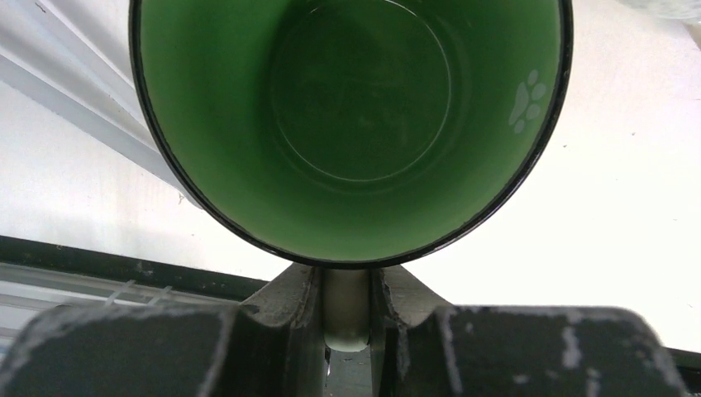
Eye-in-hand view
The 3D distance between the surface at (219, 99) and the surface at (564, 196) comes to 200 millimetres.
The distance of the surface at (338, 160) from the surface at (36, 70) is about 181 millimetres.
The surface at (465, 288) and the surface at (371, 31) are 169 millimetres apart.
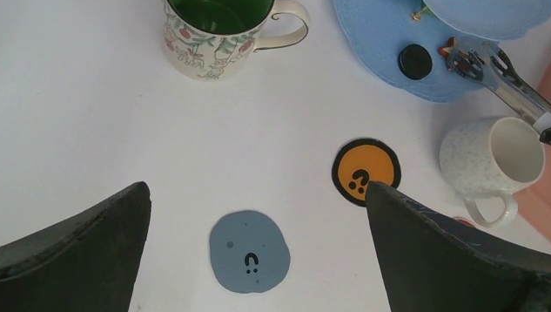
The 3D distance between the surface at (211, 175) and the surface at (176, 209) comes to 51 millimetres.
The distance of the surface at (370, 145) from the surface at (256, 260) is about 194 millimetres.
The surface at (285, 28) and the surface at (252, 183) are 196 millimetres apart.
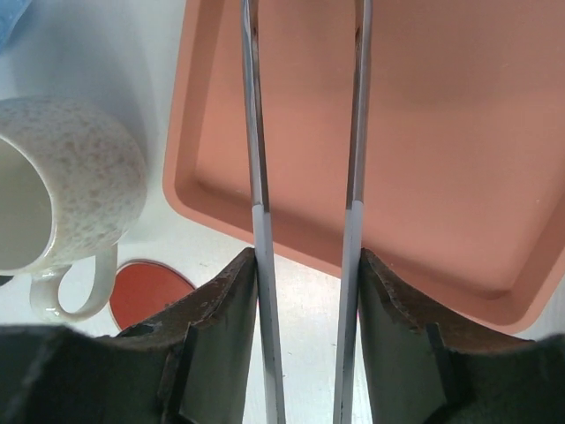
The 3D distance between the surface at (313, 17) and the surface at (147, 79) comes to 112 millimetres.
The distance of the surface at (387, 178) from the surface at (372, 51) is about 70 millimetres.
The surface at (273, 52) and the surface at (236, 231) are 102 millimetres apart.
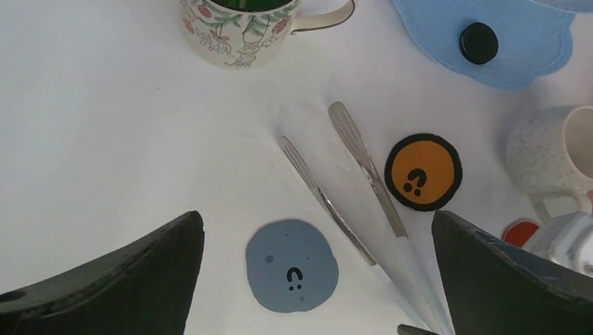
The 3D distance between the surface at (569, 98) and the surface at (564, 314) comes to 513 millimetres.
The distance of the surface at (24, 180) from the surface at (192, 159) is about 131 millimetres.
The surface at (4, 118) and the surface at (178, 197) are 151 millimetres apart.
